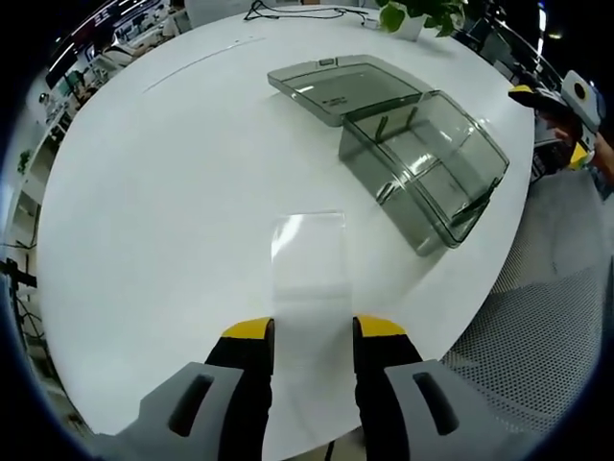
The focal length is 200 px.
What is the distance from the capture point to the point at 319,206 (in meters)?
0.15

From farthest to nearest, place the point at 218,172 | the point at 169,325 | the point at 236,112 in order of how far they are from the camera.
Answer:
the point at 236,112
the point at 218,172
the point at 169,325

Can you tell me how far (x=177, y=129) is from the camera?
0.17 m

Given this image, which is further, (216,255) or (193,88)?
(193,88)

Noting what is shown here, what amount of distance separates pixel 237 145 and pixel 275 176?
2.11 inches

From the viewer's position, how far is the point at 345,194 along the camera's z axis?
0.505 feet

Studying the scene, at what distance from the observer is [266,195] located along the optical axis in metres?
0.15

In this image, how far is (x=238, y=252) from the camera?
0.14 meters

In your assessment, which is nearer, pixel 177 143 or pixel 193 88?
pixel 177 143

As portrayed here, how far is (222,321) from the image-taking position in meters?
0.12

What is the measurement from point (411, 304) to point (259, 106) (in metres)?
0.24

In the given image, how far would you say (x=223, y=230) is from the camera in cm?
14.0

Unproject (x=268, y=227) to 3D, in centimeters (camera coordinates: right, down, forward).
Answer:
(-3.1, -0.2, 14.2)

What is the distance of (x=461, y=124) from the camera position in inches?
6.21

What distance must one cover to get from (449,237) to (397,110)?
0.13m

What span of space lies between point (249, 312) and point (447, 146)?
0.26 metres

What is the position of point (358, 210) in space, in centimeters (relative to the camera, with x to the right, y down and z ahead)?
(3.6, -1.4, 15.0)

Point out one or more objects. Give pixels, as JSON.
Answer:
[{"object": "clear divider", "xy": [307, 252]}]
